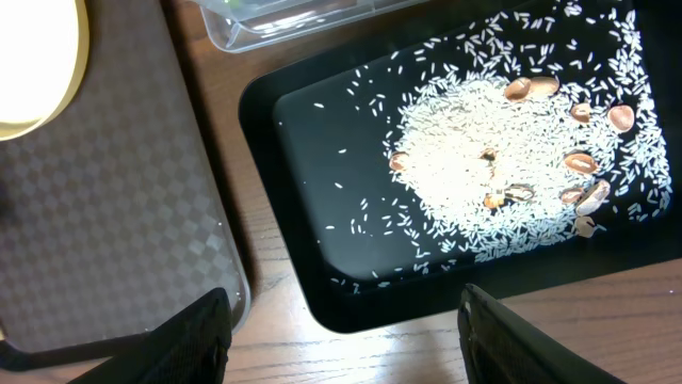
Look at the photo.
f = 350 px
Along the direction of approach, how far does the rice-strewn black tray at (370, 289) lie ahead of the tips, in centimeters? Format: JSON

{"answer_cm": 14.7}

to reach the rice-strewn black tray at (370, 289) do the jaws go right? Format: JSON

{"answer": true}

